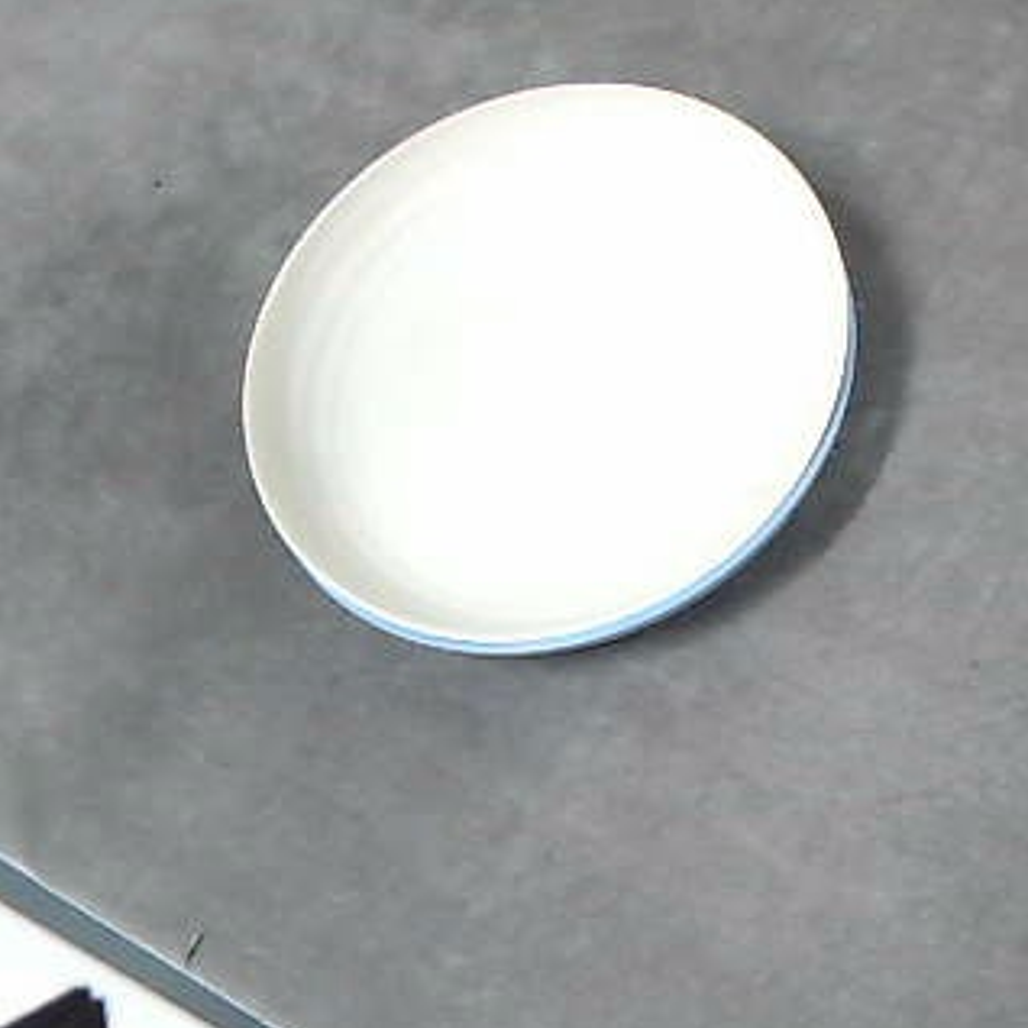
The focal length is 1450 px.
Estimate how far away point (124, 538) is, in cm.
52.2
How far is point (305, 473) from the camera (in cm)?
48.3
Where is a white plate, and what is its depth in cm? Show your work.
Pixel: (547, 370)
Opposite edges: (288, 544), (812, 195)
Size in the image = √((812 - 288)² + (544 - 195)²) = 630 px
True size ≈ 19.9 cm
Depth = focal length · true size / size in the image = 1450 · 19.9 / 630 = 45.8 cm
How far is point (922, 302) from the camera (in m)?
0.474
